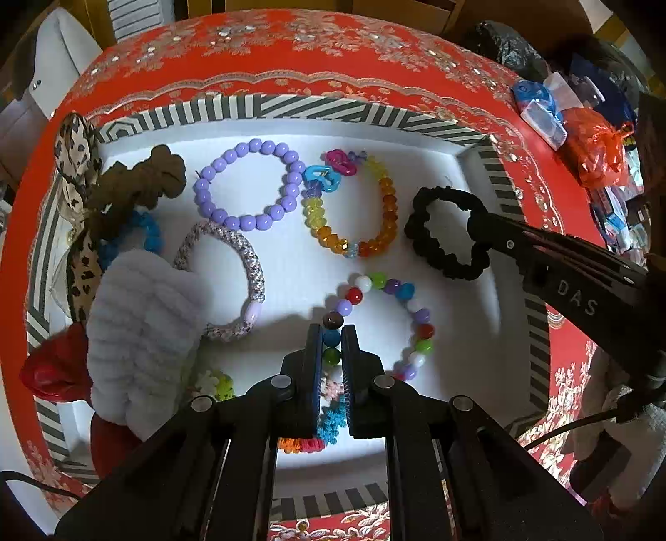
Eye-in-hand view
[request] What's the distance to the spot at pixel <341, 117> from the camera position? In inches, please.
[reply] Looks like 5.9 inches.
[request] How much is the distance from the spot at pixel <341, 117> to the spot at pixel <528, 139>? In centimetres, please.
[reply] About 33.5 centimetres, straight-line.
